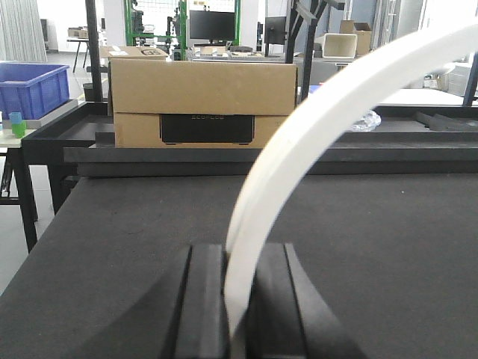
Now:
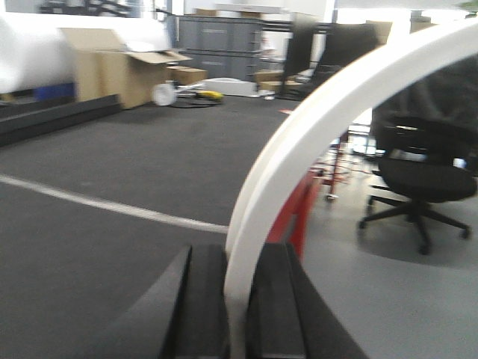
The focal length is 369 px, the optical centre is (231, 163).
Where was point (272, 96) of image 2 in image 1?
hidden
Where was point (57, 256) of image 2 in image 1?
[53, 258]
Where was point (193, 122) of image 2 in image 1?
hidden
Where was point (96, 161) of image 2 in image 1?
hidden
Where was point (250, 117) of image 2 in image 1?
hidden
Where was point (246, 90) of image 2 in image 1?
hidden
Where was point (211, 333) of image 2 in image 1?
on the gripper
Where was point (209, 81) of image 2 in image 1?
hidden
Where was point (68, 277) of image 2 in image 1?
[63, 280]
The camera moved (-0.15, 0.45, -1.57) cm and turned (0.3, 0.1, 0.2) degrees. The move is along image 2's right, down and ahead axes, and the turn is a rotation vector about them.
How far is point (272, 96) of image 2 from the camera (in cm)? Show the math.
In image 1: hidden, so can't triangulate
Estimated depth ≈ 214.2 cm
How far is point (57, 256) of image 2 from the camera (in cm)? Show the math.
In image 1: (53, 258)
Lens distortion: small
Without the rotation = (53, 258) rotated by (-0.3, -0.1, -0.2) degrees = (52, 261)
Parallax in x = 52 − 57 = -5 px, too small to triangulate
Estimated depth ≈ 64.6 cm
